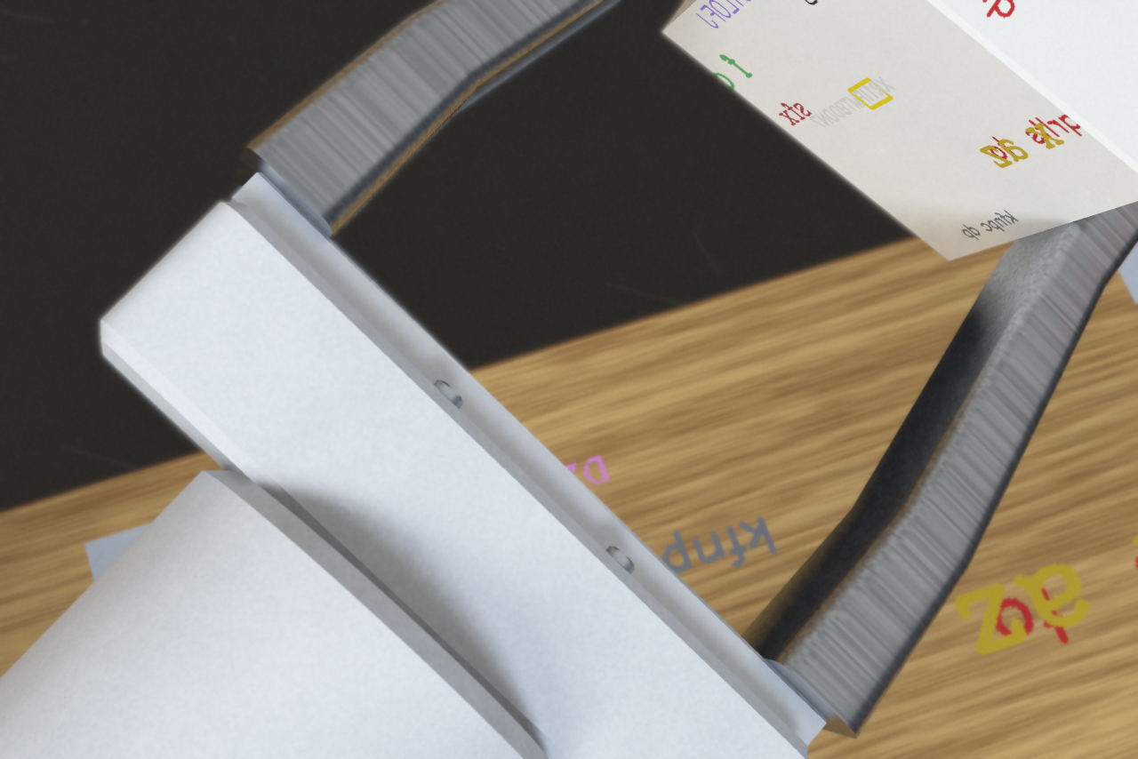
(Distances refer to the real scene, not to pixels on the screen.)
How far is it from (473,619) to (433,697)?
0.072 feet

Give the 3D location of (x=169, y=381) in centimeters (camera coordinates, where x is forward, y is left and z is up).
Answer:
(24.3, 5.3, 0.0)

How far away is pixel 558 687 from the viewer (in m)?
0.252

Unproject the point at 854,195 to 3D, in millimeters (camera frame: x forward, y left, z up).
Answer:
(1252, -196, 126)

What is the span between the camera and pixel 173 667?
228 millimetres

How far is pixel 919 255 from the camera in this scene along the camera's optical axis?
1.774 feet

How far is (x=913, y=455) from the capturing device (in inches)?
11.05

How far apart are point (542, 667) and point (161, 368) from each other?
0.066m

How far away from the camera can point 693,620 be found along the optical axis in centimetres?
26.6

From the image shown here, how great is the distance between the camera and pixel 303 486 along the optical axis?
0.246m

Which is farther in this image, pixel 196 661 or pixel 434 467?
pixel 434 467

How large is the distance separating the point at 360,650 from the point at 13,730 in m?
0.046

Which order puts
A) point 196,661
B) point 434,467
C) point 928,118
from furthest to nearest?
point 928,118
point 434,467
point 196,661

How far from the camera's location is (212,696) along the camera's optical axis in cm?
22.6

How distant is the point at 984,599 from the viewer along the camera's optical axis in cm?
49.6

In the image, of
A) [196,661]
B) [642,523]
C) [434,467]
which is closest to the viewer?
[196,661]

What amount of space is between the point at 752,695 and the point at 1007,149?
0.297 feet

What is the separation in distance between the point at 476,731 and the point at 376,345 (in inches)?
2.14

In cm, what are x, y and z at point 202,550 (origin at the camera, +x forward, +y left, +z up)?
(23.7, 4.8, -2.2)

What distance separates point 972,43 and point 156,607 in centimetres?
13.5

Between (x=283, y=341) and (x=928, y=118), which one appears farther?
(x=928, y=118)

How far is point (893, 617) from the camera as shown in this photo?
0.874 ft
